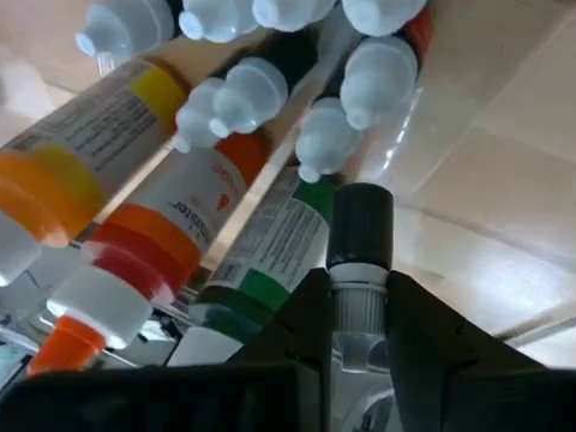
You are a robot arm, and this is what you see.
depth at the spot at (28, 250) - 0.117 m.
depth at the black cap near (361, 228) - 0.101 m.
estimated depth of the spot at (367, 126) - 0.096 m.
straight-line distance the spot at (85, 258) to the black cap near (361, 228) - 0.089 m.
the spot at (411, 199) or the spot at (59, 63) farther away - The spot at (59, 63).
